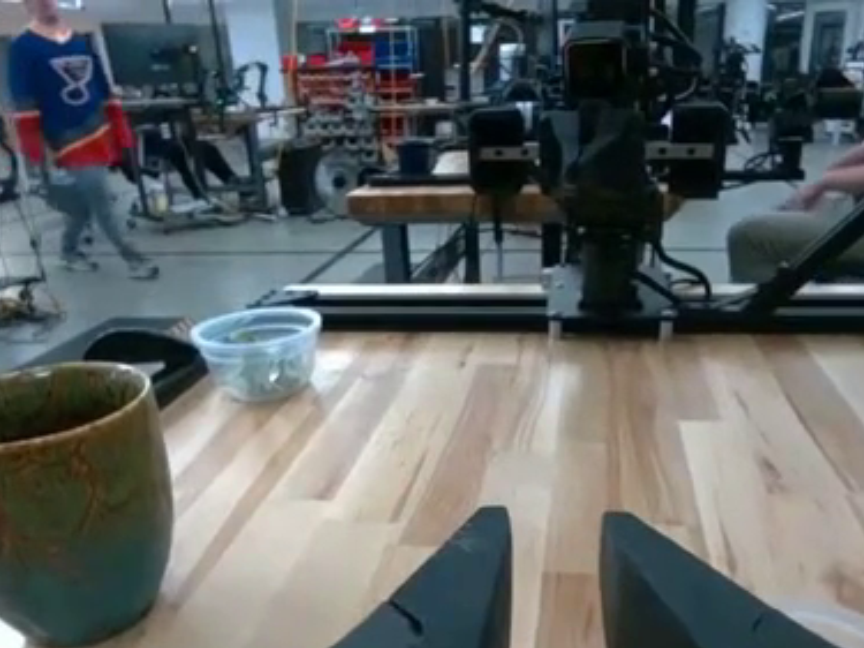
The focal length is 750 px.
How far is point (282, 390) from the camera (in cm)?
61.7
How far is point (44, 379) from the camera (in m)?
0.36
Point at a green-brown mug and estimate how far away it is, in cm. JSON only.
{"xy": [33, 450], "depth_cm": 28.8}
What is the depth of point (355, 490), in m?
0.48
